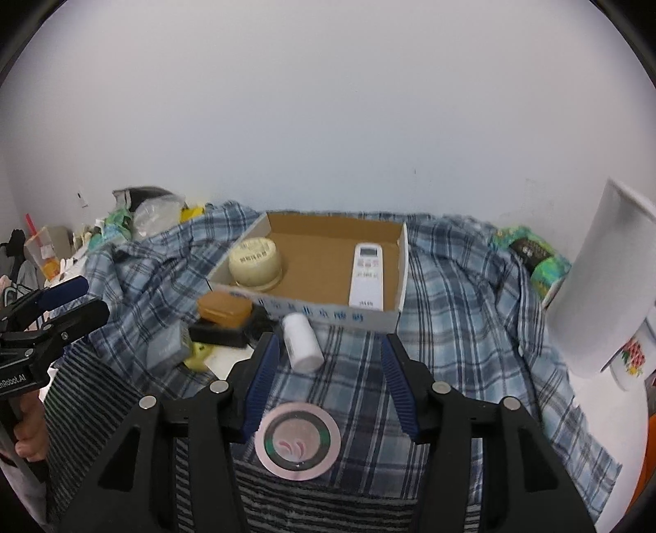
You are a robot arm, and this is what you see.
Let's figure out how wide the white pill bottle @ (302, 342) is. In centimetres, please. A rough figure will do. 3
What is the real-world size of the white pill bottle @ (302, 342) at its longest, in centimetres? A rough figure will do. 7
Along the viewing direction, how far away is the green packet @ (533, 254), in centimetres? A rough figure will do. 27
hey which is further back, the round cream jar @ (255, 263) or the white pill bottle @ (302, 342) round cream jar
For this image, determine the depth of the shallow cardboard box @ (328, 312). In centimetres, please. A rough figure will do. 27
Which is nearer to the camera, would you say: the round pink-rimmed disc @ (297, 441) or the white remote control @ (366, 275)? round pink-rimmed disc
